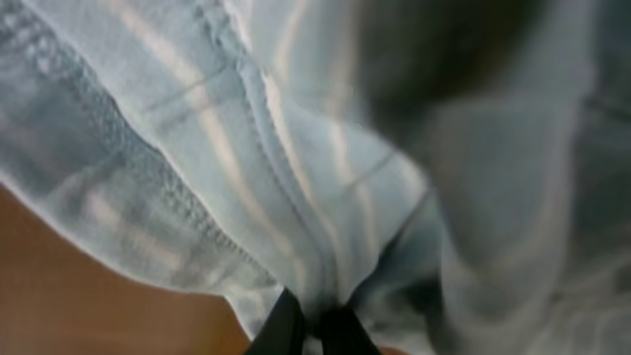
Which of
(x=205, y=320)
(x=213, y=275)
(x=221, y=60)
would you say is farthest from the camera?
(x=205, y=320)

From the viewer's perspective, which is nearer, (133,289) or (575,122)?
(575,122)

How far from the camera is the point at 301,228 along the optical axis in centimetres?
9.2

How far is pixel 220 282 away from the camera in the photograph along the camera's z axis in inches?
4.17

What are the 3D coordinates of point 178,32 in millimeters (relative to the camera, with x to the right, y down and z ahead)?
(-31, -33, 73)

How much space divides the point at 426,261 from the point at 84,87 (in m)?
0.11

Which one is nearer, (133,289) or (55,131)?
(55,131)

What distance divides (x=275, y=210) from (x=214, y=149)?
0.94 inches

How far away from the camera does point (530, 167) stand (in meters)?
0.09

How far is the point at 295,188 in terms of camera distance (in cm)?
8.9

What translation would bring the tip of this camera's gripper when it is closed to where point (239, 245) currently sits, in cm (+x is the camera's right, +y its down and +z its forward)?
(-2.2, -1.3, 0.2)

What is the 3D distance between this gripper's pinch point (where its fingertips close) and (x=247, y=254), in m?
0.02

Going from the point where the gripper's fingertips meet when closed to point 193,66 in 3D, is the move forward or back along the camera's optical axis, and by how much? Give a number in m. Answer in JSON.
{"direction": "back", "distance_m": 0.018}

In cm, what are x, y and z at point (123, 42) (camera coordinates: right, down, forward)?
(-4.5, -3.1, 7.4)

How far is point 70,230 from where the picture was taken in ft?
0.32

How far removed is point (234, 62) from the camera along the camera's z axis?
0.08m

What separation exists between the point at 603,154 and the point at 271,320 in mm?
99

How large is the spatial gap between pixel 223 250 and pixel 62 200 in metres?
0.05

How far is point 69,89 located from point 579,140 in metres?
0.14

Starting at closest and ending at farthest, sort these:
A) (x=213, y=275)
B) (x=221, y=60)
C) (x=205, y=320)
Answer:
(x=221, y=60)
(x=213, y=275)
(x=205, y=320)

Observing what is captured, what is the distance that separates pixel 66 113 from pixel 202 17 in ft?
0.15

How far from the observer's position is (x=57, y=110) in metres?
0.08

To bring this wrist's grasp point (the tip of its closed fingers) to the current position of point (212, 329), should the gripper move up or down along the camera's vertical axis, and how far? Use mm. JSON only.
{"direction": "down", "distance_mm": 31}

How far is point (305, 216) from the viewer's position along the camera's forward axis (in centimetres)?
9.1

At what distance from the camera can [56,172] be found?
0.291ft

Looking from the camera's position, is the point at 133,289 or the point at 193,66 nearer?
the point at 193,66

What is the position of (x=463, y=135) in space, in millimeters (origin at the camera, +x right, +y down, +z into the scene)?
(41, -12, 89)
